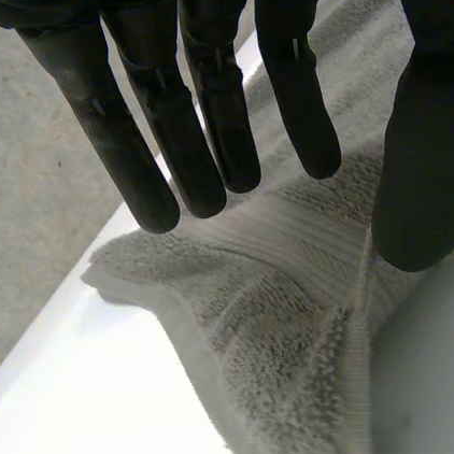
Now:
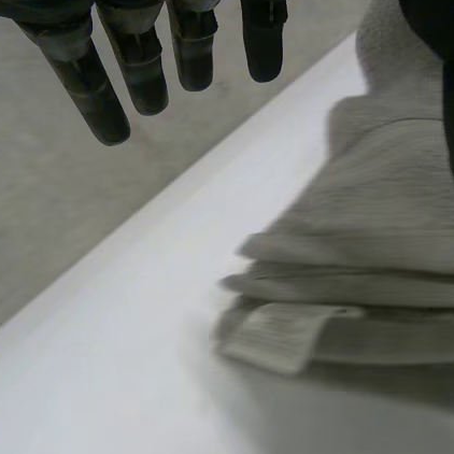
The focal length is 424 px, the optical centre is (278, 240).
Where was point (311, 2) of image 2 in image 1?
out of view
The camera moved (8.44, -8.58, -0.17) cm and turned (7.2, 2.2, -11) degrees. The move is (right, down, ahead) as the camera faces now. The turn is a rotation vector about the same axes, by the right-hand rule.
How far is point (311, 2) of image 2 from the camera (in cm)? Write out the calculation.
Match in image 1: out of view, so can't triangulate
Depth by eye ≈ 80.7 cm
